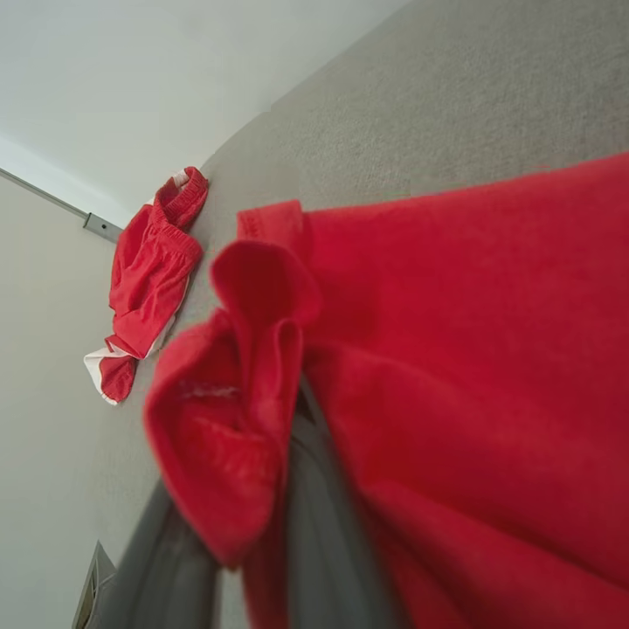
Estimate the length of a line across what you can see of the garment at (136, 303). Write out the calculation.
True size ≈ 25.3 cm
Edges: (100, 392), (192, 167)
Apparent size = √((192 − 100)² + (392 − 167)²) = 243 px
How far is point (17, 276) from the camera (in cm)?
95.3
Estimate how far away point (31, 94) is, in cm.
78.2
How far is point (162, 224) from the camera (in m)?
0.399
